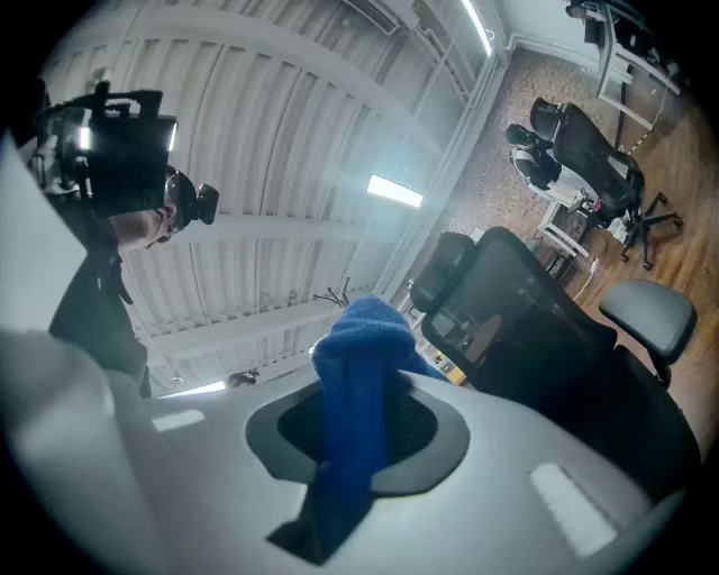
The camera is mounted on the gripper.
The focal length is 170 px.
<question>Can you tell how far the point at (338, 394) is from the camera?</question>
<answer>3.0 inches.</answer>
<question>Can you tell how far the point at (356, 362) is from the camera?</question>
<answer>3.3 inches.</answer>
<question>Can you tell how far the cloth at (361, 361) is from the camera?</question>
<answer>3.3 inches.</answer>
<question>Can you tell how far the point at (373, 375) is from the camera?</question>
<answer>3.2 inches.</answer>
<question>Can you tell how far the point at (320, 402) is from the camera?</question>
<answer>3.0 inches.</answer>
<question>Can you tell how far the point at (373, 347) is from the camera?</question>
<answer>3.4 inches.</answer>
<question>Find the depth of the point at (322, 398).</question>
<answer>3.0 inches.</answer>
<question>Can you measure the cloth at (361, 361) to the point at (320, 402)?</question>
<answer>1.2 inches.</answer>
